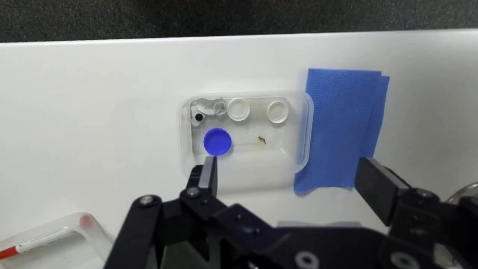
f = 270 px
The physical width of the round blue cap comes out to 3.8 centimeters.
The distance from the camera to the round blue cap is 37.7 centimeters.
